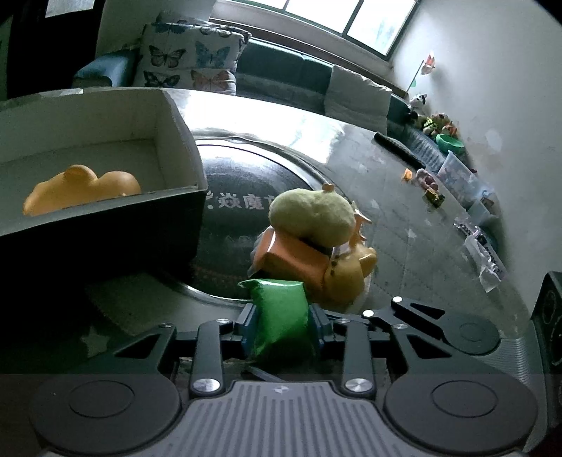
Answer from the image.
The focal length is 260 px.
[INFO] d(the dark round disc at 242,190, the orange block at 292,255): 11.2 centimetres
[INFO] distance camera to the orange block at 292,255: 21.2 centimetres
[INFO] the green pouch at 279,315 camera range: 14.8 centimetres
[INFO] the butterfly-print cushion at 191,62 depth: 112.3 centimetres
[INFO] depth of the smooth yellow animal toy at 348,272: 20.5 centimetres
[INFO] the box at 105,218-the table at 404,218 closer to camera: the box
